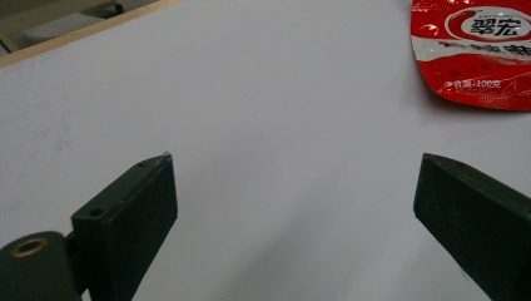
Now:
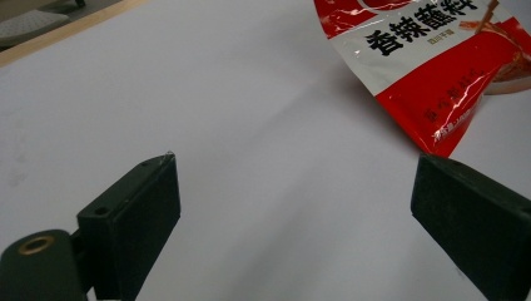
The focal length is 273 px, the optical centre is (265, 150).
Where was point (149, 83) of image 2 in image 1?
[186, 69]
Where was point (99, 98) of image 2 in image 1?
[138, 81]
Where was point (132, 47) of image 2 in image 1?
[171, 37]
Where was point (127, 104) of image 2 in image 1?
[164, 87]
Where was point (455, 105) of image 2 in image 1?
moved
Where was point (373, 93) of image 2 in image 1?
moved
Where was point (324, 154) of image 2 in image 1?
[359, 143]
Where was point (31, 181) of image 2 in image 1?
[73, 150]
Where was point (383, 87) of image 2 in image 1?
moved
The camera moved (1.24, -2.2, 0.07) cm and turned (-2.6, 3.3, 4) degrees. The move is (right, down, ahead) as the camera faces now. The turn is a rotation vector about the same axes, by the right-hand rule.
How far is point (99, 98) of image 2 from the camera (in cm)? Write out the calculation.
Same point in image 1: (138, 81)
Lens distortion: small
Without the rotation = (138, 81) rotated by (2.6, -3.3, -4) degrees = (111, 75)
Shift in y = 75 - 98 = -23 px
Pixels from centre = 75 - 150 = -75 px
Depth = (focal length * move down - pixels from centre * move ahead) / shift = (273 * (-2.2) - (-75) * 0.07) / (-23) = (-600.6 - (-5.25)) / (-23) = -595.35 / (-23) = 25.9 cm
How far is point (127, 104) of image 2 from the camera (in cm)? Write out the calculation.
Same point in image 1: (164, 87)
Lens distortion: small
Without the rotation = (164, 87) rotated by (2.6, -3.3, -4) degrees = (140, 80)
Shift in y = 80 - 104 = -24 px
Pixels from centre = 80 - 150 = -70 px
Depth = (focal length * move down - pixels from centre * move ahead) / shift = (273 * (-2.2) - (-70) * 0.07) / (-24) = (-600.6 - (-4.9)) / (-24) = -595.7 / (-24) = 24.8 cm
